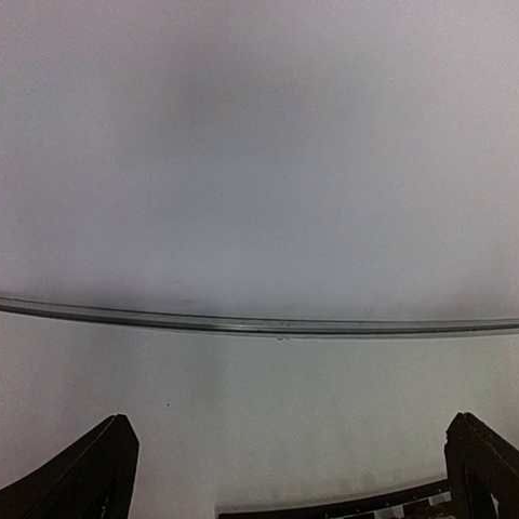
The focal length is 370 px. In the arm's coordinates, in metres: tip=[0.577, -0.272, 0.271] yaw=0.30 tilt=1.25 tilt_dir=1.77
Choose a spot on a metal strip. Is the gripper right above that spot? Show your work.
Metal strip: pixel (282, 329)
Where the gripper would land: (208, 510)
Offset right in the picture ≈ 0.066 m
Offset up in the picture ≈ 0.216 m
Picture right, in the arm's axes = (cos(yaw), sin(yaw)) = (cos(0.30), sin(0.30)) = (0.955, 0.296)
Picture up, in the arm's axes = (-sin(yaw), cos(yaw)) = (-0.296, 0.955)
Move = offset right * picture right + offset up * picture up = 0.066 * (0.955, 0.296) + 0.216 * (-0.296, 0.955) = (-0.001, 0.226) m
Target = tip + move = (0.577, -0.272) + (-0.001, 0.226) = (0.576, -0.046) m
Distance to move = sqrt((-0.001)^2 + 0.226^2) = 0.226 m
Lined up (within 0.02 m)? 0.226 >= 0.02, so no
